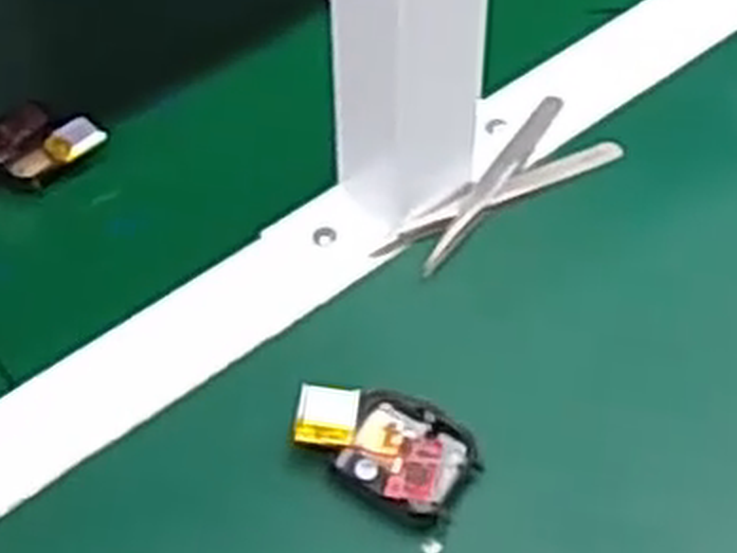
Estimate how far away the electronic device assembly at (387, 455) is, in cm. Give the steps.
Edges: (300, 385), (464, 492)
True span across the view ~ 6.6 cm
Span in the image = sqrt((464 - 300)**2 + (492 - 385)**2) = 196 px
Focal length ~ 1270 px
Depth = focal length * true span / span in the image = 1270 * 6.6 / 196 = 42.8 cm
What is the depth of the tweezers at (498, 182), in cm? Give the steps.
Edges: (561, 98), (424, 267)
True span across the view ~ 8.9 cm
Span in the image = sqrt((561 - 424)**2 + (267 - 98)**2) = 218 px
Depth = focal length * true span / span in the image = 1270 * 8.9 / 218 = 51.8 cm
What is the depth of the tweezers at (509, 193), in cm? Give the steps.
Edges: (372, 252), (623, 150)
True span across the view ~ 10.9 cm
Span in the image = sqrt((623 - 372)**2 + (252 - 150)**2) = 271 px
Depth = focal length * true span / span in the image = 1270 * 10.9 / 271 = 51.1 cm
